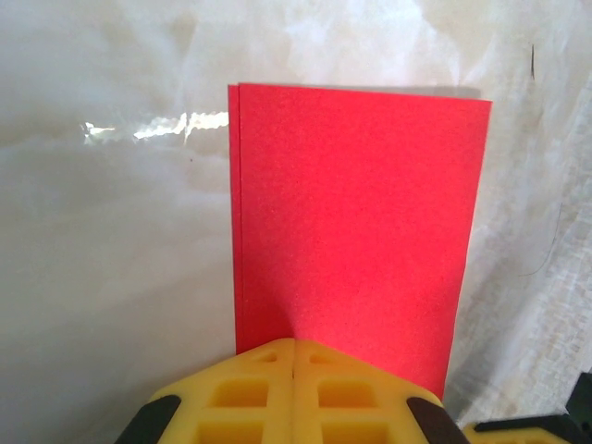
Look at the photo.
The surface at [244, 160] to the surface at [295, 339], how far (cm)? 4.6 centimeters
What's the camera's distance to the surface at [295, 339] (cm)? 9.0 centimeters
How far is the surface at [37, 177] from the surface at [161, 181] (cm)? 1.8 centimeters
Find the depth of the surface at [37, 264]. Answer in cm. 5.4 centimeters
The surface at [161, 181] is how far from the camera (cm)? 6.2 centimeters
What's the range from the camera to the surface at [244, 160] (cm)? 7.1 centimeters
